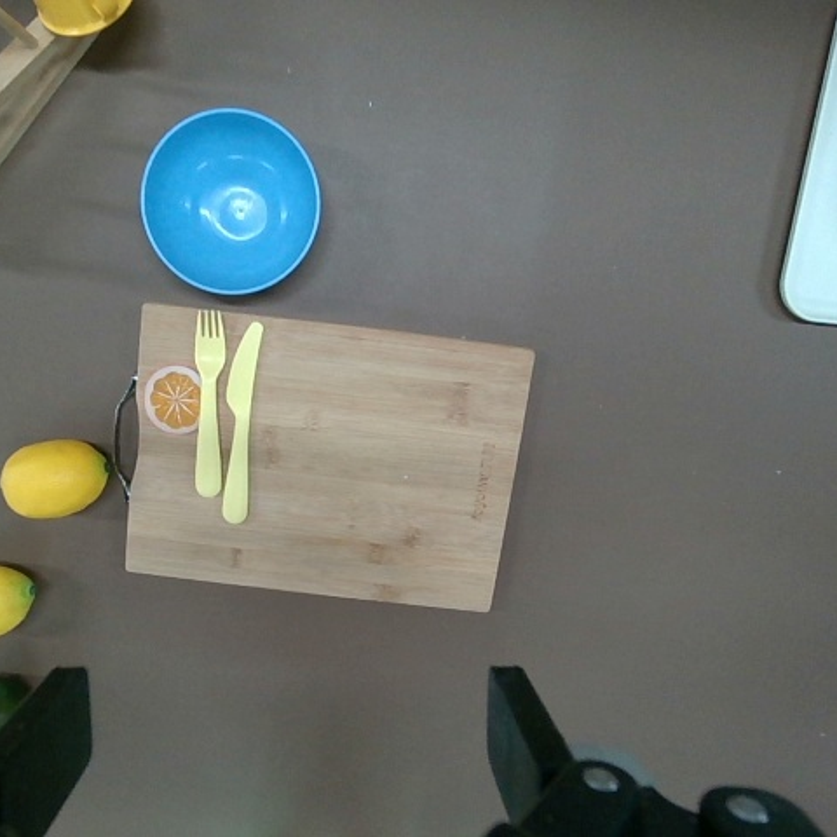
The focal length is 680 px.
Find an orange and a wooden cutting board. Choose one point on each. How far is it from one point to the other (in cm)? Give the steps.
Orange: at (171, 396), depth ≈ 56.6 cm
Wooden cutting board: at (387, 431), depth ≈ 57.6 cm
Difference across the image ≈ 18.4 cm
Depth difference = 57.6 - 56.6 = 1.0 cm
Straight-line distance = sqrt(difference across the image^2 + depth difference^2) = sqrt(18.4^2 + 1.0^2) = 18.4 cm
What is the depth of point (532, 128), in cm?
54.7
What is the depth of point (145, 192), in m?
0.502
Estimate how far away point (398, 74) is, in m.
0.539
